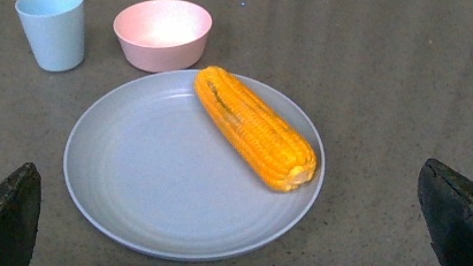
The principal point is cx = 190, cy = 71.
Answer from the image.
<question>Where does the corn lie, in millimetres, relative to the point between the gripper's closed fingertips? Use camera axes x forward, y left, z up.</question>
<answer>273, -64, -44</answer>
